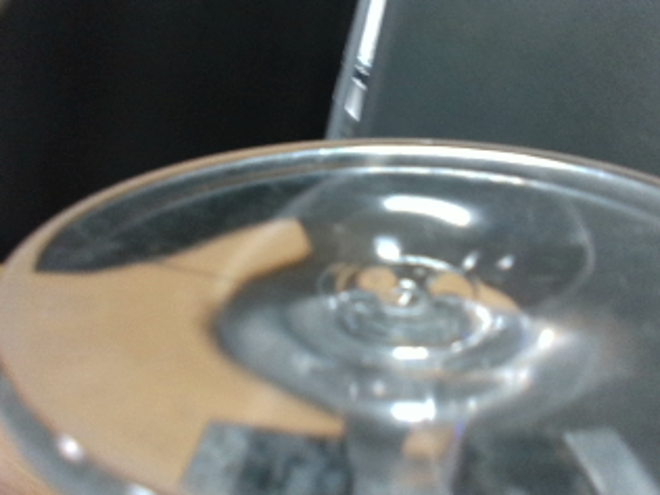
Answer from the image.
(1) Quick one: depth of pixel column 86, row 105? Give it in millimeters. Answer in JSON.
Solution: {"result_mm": 671}
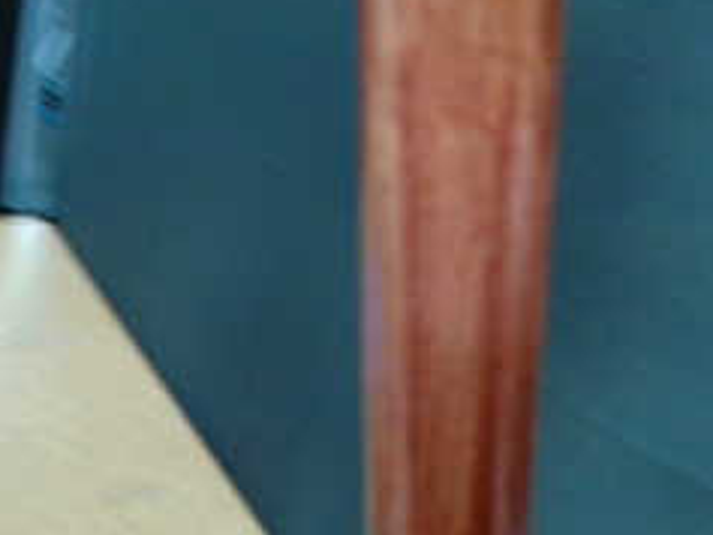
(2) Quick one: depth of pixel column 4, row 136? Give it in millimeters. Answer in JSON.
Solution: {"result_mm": 775}
